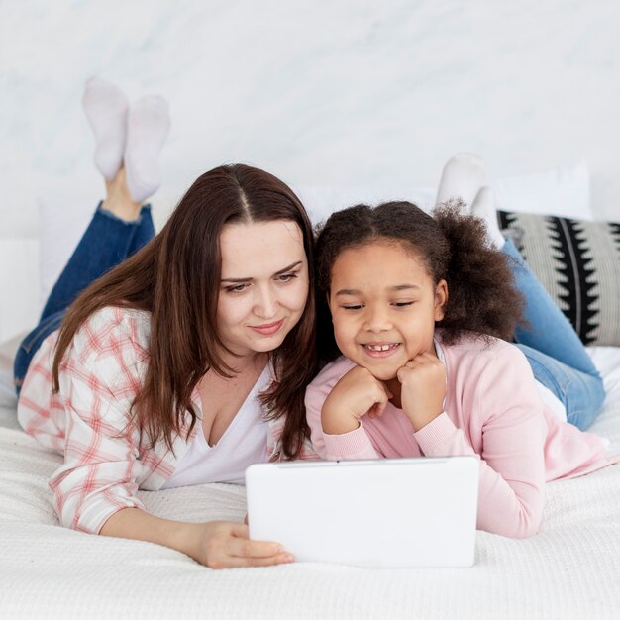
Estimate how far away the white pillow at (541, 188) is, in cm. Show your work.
Edge pixels: (495, 199), (590, 190)
Real span ≈ 30.8 cm
Span in pixels = sqrt((590 - 495)^2 + (199 - 190)^2) = 95 px
Focal length ≈ 950 px
Distance = focal length * real span / span in pixels = 950 * 30.8 / 95 = 308.0 cm
